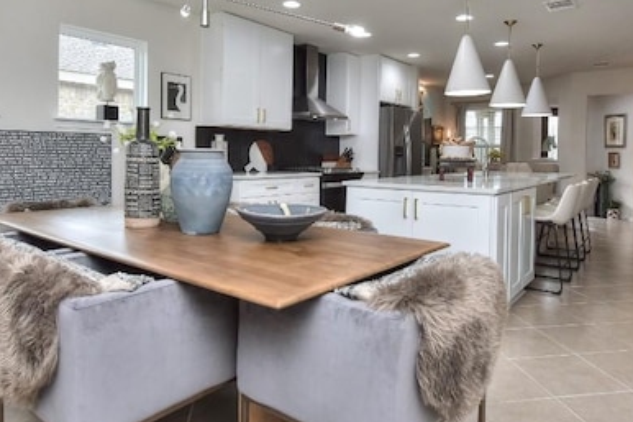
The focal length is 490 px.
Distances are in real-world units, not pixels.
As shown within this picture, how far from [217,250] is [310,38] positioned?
14.3ft

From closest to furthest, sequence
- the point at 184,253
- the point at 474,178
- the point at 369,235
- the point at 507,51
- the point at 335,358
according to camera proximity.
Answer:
the point at 335,358, the point at 184,253, the point at 369,235, the point at 474,178, the point at 507,51

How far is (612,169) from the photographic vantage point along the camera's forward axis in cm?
843

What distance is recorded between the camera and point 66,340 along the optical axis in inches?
51.8

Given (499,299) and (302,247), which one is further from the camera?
(302,247)

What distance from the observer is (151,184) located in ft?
7.14

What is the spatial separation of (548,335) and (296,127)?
12.8 ft

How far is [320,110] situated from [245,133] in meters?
0.99

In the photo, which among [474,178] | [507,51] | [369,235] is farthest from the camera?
[507,51]

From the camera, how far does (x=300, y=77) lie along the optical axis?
584cm

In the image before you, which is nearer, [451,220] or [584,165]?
[451,220]

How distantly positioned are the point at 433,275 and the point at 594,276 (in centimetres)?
405

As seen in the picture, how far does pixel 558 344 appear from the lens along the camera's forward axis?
3.01 metres

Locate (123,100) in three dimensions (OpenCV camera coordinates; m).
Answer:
(-1.66, -0.96, 4.24)

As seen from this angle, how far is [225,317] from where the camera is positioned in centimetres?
169

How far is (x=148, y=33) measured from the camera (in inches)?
167

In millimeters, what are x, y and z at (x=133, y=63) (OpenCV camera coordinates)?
(-1600, -1304, 4267)

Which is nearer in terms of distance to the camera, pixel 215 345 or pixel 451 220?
pixel 215 345

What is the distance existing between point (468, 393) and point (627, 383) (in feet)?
5.56

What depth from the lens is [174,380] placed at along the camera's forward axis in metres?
1.55

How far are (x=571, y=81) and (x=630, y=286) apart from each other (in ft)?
14.1

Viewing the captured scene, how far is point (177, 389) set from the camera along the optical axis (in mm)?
1565

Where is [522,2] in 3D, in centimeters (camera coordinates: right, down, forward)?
(173, -175, 389)
